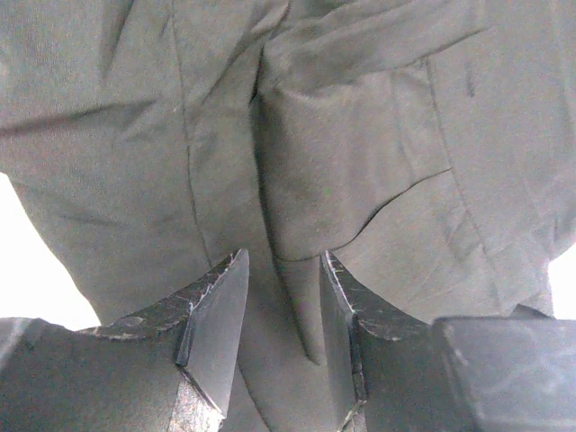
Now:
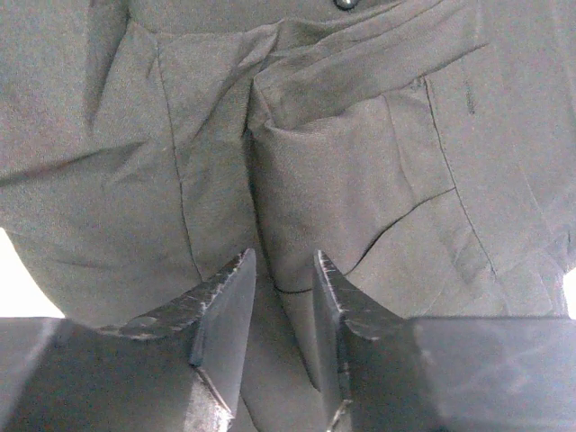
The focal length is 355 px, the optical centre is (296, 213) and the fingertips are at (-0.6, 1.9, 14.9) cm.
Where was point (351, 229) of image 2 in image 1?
[352, 200]
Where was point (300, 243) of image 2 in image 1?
[303, 209]
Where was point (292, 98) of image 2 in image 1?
[300, 68]
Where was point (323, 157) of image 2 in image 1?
[330, 126]
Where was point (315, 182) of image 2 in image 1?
[321, 149]
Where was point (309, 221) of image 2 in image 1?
[312, 189]
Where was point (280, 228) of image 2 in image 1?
[284, 194]
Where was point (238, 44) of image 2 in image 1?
[252, 8]
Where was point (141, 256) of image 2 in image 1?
[147, 216]
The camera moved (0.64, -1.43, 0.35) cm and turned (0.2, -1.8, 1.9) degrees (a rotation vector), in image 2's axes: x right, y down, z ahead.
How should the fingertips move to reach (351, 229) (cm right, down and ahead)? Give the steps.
Match in image 1: (352, 200)
Lens distortion: small
With the camera's turn undone = (352, 200) rotated by (-0.2, 1.8, -1.9) degrees = (363, 199)
Disparity in y = 199 - 229 = -30 px
Pixels from centre = 199 - 213 = -14 px
Depth = (focal length · move down - pixels from centre · move ahead) / disparity = (355 · (-1.43) - (-14) · 0.35) / (-30) = (-507.65 - (-4.9)) / (-30) = -502.75 / (-30) = 16.8 cm
Right of the camera = (x - centre x) · depth / focal length = (351 - 296) · 16.8 / 355 = 2.6 cm
Down from the camera = (y - centre y) · depth / focal length = (229 - 213) · 16.8 / 355 = 0.8 cm
From the fingertips = (right, down, depth) - fingertips = (2.6, 0.8, 16.8) - (-0.6, 1.9, 14.9) = (3.2, -1.1, 1.9) cm
If I closed now, would that point be between the fingertips? no
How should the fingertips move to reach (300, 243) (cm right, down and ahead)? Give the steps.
Match in image 1: (303, 209)
Lens distortion: small
With the camera's turn undone = (303, 209) rotated by (-0.2, 1.8, -1.9) degrees = (314, 210)
Disparity in y = 210 - 243 = -33 px
Pixels from centre = 210 - 213 = -3 px
Depth = (focal length · move down - pixels from centre · move ahead) / disparity = (355 · (-1.43) - (-3) · 0.35) / (-33) = (-507.65 - (-1.05)) / (-33) = -506.6 / (-33) = 15.4 cm
Right of the camera = (x - centre x) · depth / focal length = (300 - 296) · 15.4 / 355 = 0.2 cm
Down from the camera = (y - centre y) · depth / focal length = (243 - 213) · 15.4 / 355 = 1.3 cm
From the fingertips = (right, down, depth) - fingertips = (0.2, 1.3, 15.4) - (-0.6, 1.9, 14.9) = (0.8, -0.6, 0.5) cm
If I closed now, would that point be between the fingertips? maybe
